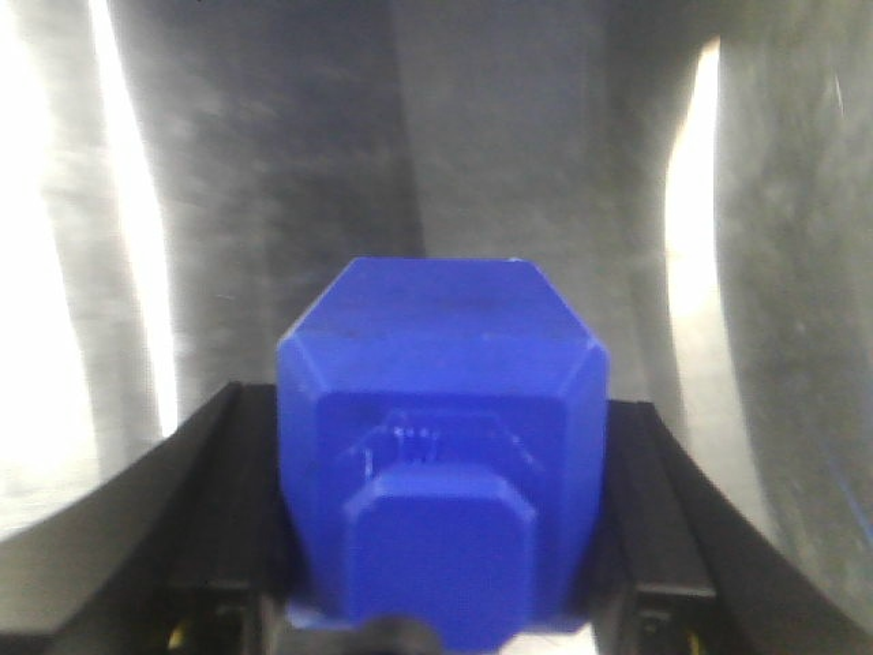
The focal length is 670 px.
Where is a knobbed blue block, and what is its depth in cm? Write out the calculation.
Pixel: (444, 381)
Edges: (279, 451), (602, 457)
Size in the image = sqrt((602 - 279)^2 + (457 - 451)^2) = 323 px
Real size ≈ 4.2 cm
Depth = focal length * real size / size in the image = 670 * 4.2 / 323 = 8.7 cm
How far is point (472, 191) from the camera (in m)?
0.29
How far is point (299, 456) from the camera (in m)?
0.09
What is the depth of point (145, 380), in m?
0.26
